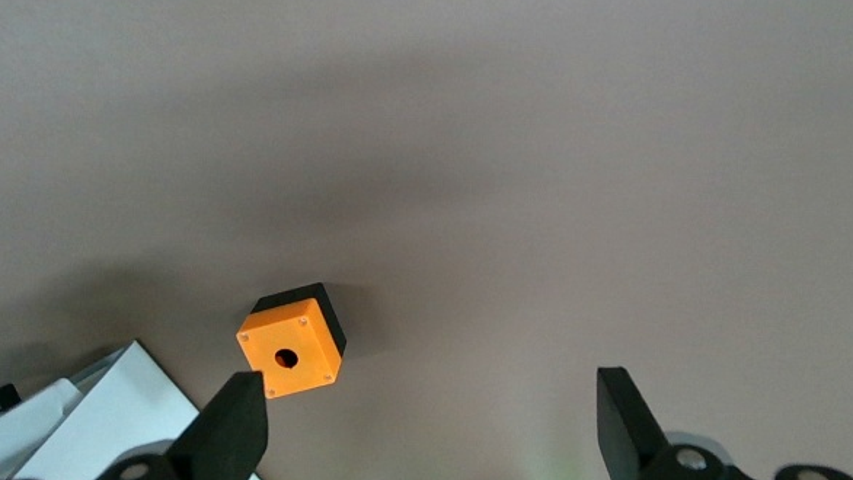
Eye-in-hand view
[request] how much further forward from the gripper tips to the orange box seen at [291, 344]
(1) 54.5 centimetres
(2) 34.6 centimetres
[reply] 2
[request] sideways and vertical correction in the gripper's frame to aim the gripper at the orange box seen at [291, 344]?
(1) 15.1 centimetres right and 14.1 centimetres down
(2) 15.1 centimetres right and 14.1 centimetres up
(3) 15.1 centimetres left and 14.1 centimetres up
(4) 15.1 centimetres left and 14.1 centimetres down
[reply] 4
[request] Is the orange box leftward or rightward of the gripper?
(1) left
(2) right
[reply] 1
